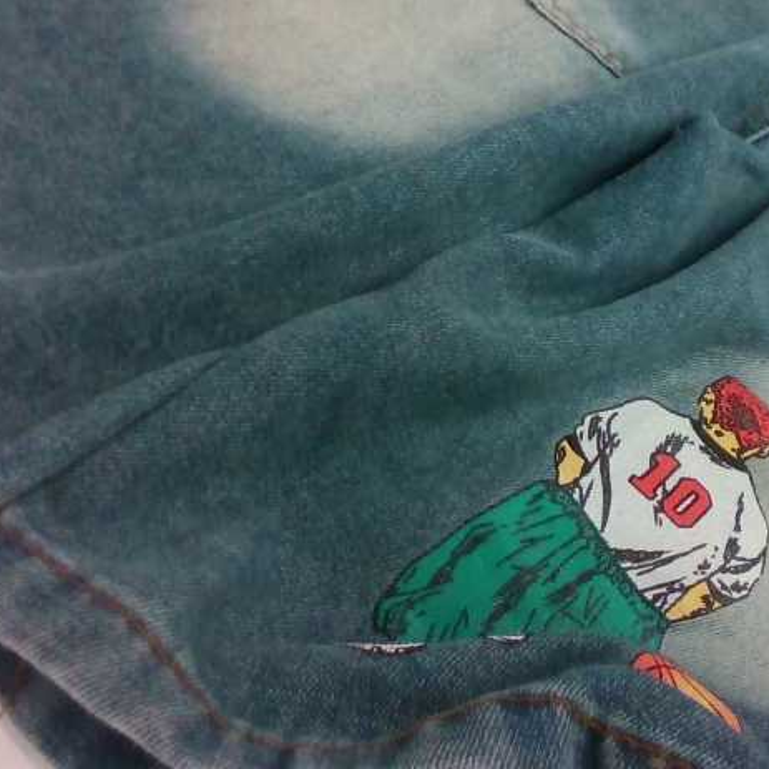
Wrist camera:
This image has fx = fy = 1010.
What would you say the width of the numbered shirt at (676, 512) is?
~5.6 centimeters
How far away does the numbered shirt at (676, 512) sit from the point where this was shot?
~25.6 centimeters
